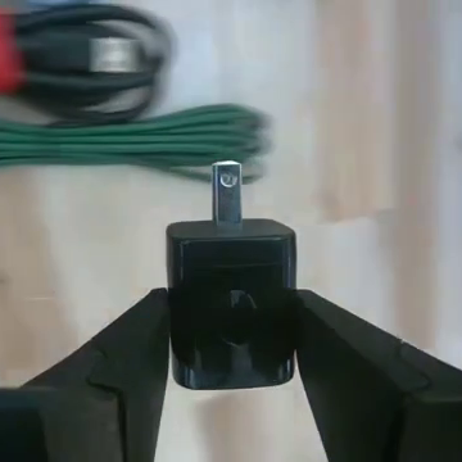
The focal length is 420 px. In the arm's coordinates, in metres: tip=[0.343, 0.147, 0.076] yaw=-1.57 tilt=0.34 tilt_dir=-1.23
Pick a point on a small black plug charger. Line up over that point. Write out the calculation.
Small black plug charger: pixel (229, 302)
Spot straight below the gripper: (233, 305)
Error right in the image ≈ -0.006 m
Error up in the image ≈ 0.006 m
Image right, in the arm's axes = (cos(yaw), sin(yaw)) = (cos(-1.57), sin(-1.57)) = (0.001, -1.000)
Image up, in the arm's axes = (-sin(yaw), cos(yaw)) = (1.000, 0.001)
Move = error right · image right + error up · image up = -0.006 · (0.001, -1.000) + 0.006 · (1.000, 0.001) = (0.006, 0.006) m
New position = tip + move = (0.343, 0.147) + (0.006, 0.006) = (0.349, 0.153) m
Length of the move = √(0.006² + 0.006²) = 0.008 m
Lined up to begin with (within 0.02 m)? 0.008 < 0.02, so yes
